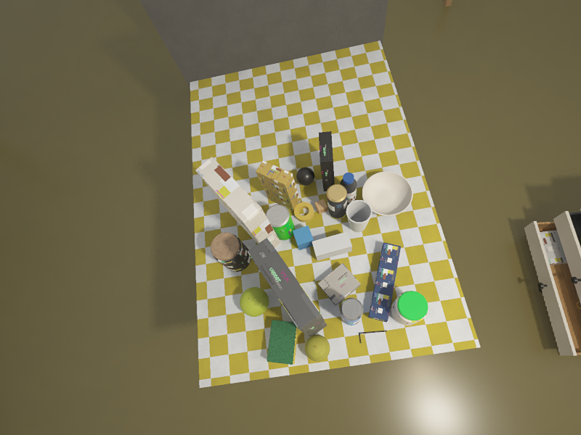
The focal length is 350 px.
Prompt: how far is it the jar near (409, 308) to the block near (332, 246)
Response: 255 mm

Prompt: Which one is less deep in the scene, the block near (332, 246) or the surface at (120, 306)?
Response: The block near (332, 246)

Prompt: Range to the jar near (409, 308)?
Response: 808 mm

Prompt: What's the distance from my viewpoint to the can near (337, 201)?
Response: 910 mm

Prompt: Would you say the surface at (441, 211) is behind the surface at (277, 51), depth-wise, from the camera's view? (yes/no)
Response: Yes

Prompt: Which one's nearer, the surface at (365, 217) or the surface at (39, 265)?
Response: The surface at (365, 217)

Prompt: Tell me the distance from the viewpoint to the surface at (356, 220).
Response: 1018 mm

